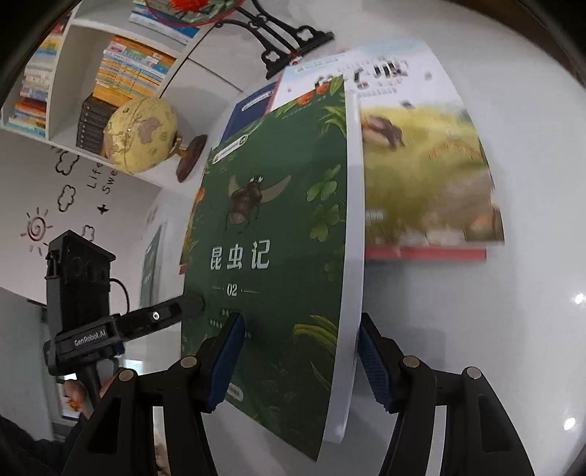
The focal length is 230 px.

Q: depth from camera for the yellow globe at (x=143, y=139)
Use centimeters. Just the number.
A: 33.4
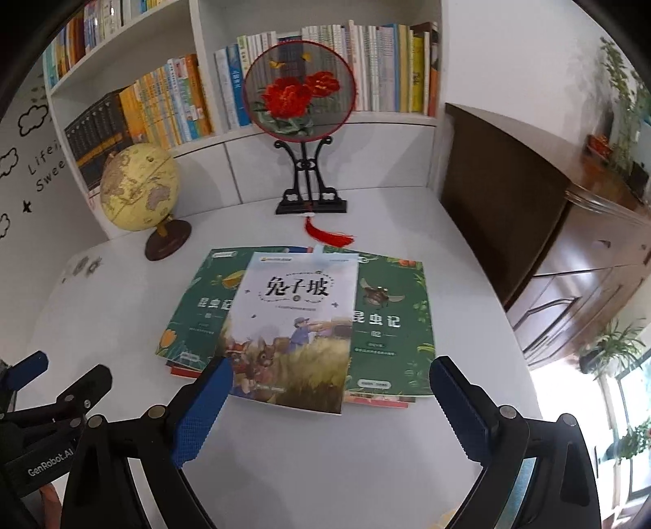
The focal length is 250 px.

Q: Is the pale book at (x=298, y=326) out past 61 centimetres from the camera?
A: No.
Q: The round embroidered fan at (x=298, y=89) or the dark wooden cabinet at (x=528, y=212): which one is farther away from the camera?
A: round embroidered fan
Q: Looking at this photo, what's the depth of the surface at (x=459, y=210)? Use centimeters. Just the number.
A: 50.4
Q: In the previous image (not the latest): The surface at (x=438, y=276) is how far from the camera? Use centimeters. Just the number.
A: 9.7
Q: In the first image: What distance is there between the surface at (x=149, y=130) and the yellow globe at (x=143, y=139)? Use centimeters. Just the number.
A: 2.3
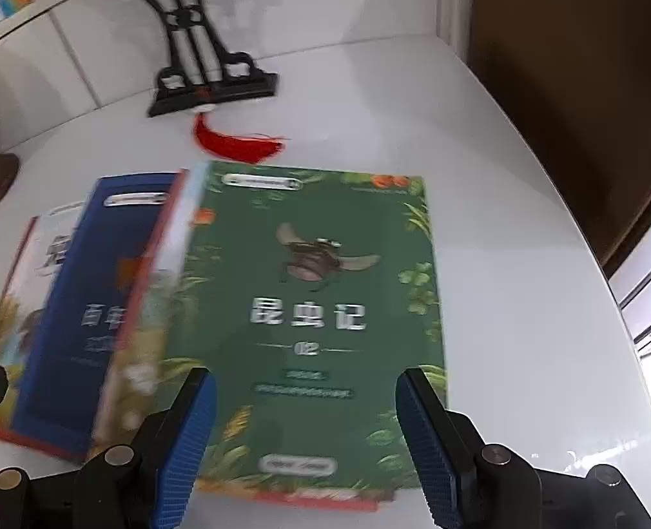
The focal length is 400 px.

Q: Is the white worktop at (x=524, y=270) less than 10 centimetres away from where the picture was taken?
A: No.
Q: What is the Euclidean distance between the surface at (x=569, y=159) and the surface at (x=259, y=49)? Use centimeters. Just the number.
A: 38.5
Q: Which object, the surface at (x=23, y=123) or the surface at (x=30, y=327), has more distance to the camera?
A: surface at (x=23, y=123)
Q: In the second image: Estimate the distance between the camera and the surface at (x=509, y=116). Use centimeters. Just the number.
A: 39.8
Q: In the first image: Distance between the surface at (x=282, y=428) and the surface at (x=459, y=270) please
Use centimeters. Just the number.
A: 12.4
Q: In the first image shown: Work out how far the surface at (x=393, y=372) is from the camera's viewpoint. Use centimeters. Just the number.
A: 6.7
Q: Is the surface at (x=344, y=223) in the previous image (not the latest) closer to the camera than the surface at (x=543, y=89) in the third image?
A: No.
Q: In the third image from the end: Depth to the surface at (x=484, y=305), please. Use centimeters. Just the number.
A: 7.7
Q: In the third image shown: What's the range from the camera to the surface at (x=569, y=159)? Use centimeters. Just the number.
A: 30.3
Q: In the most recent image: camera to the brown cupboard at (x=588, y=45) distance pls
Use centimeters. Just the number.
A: 22.6
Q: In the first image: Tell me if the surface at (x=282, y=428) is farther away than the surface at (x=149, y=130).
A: No.
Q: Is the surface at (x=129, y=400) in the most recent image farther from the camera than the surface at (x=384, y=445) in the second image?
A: No.
